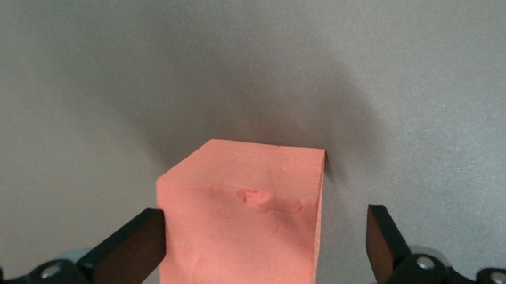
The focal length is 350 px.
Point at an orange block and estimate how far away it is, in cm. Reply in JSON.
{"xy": [240, 203], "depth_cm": 13.1}
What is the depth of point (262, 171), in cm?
14.9
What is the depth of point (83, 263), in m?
0.103
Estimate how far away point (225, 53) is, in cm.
17.9
